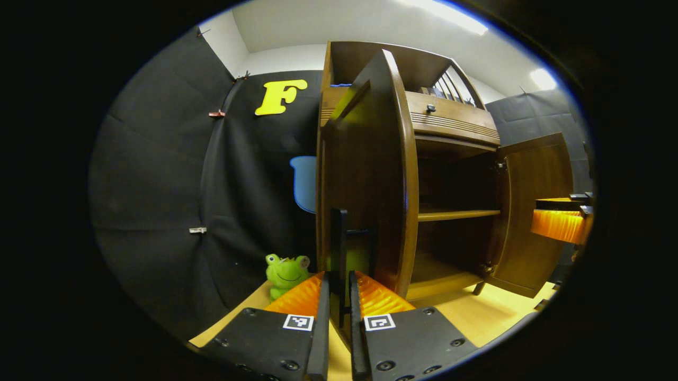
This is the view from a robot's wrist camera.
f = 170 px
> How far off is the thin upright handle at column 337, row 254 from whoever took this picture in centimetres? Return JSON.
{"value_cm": 11}
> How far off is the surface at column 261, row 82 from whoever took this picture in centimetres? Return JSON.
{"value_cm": 83}
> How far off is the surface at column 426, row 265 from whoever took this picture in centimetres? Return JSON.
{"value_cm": 59}
